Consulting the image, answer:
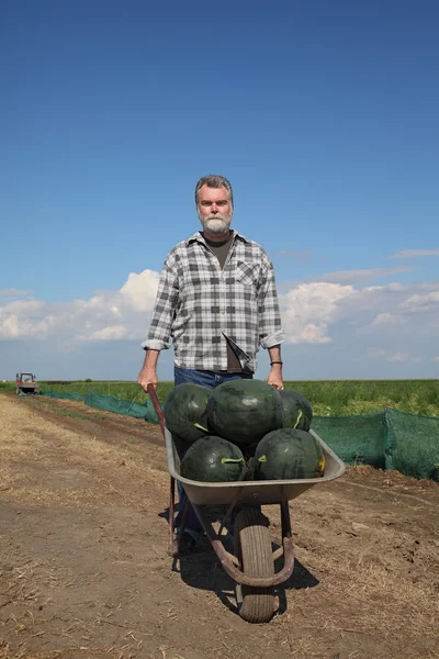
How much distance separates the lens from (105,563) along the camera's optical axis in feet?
13.9

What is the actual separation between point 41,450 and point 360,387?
19088mm

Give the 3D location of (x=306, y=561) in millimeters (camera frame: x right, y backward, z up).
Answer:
(664, -4457, -1767)

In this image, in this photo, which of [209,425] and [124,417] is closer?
[209,425]

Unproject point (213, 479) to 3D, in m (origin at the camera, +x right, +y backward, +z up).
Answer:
(-0.03, -3.17, -0.81)

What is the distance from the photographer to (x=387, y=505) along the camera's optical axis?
6.67m

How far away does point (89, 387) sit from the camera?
59.8 meters

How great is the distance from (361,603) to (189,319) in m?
2.31

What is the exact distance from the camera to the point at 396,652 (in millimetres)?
3031

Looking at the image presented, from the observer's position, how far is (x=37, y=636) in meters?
3.07

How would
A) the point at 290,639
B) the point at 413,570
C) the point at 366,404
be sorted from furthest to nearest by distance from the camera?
the point at 366,404
the point at 413,570
the point at 290,639

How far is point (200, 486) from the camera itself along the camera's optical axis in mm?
2990

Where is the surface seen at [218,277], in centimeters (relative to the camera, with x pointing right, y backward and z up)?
(0, -456, 41)

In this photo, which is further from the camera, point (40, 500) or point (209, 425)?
point (40, 500)

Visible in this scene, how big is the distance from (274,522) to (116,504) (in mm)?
1684

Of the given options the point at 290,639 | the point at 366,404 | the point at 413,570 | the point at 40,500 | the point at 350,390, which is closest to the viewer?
the point at 290,639

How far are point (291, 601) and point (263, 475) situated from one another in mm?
1022

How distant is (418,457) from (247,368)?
15.8 feet

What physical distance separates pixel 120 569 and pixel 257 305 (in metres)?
2.21

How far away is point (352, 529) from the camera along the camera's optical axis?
17.8ft

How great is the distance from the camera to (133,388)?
38781mm

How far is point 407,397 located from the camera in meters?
24.1

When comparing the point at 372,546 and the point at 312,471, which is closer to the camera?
the point at 312,471
